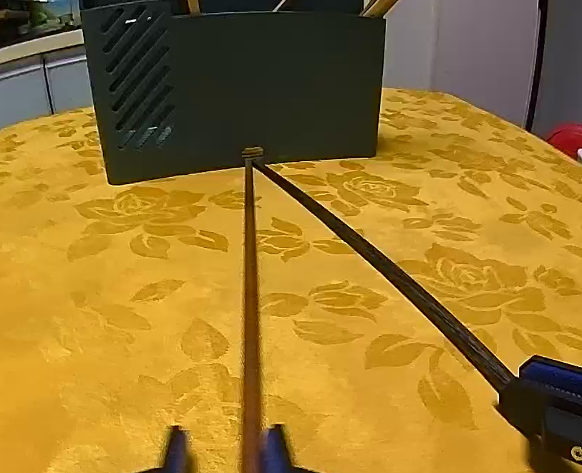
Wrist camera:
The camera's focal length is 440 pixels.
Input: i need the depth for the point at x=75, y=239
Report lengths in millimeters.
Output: 227 mm
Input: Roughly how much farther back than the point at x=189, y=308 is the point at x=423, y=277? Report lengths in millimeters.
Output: 29 mm
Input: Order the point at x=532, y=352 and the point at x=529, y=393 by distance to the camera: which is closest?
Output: the point at x=529, y=393
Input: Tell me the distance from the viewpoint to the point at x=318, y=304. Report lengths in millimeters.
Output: 184 mm
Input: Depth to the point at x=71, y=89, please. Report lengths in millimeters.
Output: 866 mm
